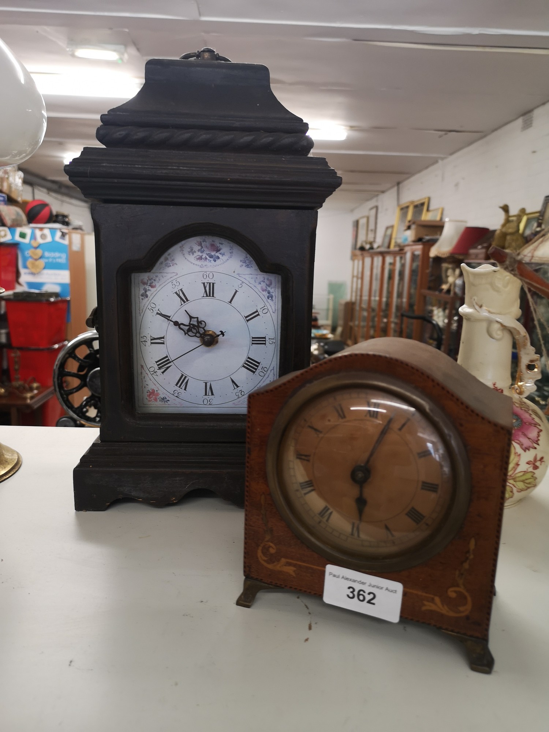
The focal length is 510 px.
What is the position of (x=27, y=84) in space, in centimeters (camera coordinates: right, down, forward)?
(-33, -38, 68)

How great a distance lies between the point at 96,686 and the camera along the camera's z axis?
0.48 metres

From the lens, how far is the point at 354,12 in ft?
8.11

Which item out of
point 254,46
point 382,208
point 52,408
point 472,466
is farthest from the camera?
point 382,208

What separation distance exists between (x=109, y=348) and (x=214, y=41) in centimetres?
275

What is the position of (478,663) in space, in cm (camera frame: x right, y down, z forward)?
(21, 30, 51)

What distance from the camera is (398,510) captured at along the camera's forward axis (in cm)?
52

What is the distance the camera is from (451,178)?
17.4 ft

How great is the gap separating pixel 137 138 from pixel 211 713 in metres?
0.68

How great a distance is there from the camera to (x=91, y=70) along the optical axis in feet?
11.5

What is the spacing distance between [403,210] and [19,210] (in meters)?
4.93

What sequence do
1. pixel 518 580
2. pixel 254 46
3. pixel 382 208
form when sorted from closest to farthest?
pixel 518 580
pixel 254 46
pixel 382 208

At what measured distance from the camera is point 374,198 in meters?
9.03

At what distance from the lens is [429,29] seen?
262 centimetres

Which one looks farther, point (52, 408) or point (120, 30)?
point (52, 408)

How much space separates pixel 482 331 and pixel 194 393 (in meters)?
0.46

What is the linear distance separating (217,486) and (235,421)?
103mm

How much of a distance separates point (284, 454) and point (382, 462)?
0.10m

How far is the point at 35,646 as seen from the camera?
520mm

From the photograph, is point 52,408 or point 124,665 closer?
point 124,665

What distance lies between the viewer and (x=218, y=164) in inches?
27.4

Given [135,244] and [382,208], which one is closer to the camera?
[135,244]

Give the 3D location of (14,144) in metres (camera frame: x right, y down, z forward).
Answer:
(-0.35, -0.30, 0.69)
